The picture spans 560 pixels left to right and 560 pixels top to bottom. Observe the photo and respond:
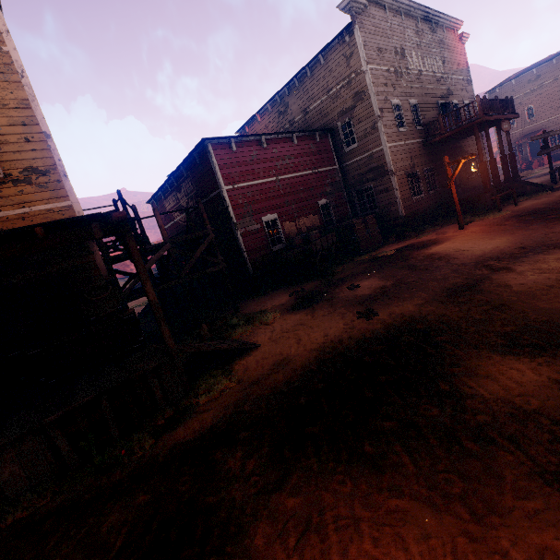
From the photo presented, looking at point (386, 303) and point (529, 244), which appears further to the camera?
point (529, 244)

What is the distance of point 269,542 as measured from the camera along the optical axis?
2.69 metres

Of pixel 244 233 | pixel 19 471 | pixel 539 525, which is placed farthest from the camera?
pixel 244 233

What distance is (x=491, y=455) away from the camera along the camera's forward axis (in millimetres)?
2849

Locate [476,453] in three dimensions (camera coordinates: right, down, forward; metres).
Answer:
(1.89, 1.67, 2.91)

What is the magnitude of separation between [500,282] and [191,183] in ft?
44.3

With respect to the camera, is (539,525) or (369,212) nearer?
(539,525)

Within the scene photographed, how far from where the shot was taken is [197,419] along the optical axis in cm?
501

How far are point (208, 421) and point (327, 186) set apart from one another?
14.8 m

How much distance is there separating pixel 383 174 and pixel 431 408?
1493 centimetres

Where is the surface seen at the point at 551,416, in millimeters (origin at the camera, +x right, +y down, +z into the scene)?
(2740, 1375, 3051)

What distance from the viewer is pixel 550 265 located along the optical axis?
6.66m

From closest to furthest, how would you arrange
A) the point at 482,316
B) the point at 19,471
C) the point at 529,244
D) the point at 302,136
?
the point at 19,471 → the point at 482,316 → the point at 529,244 → the point at 302,136

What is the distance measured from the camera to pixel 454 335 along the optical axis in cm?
509

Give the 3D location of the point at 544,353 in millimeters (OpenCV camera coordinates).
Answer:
(3489, 966, 3962)

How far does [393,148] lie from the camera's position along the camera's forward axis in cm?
1586

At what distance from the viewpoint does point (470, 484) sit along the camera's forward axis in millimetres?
2639

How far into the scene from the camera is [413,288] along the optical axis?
8.02 metres

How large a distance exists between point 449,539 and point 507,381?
217 cm

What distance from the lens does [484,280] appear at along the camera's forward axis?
705 centimetres

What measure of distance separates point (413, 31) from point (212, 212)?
16943 millimetres

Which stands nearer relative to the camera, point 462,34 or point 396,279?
point 396,279

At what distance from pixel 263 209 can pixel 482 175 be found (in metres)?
12.4
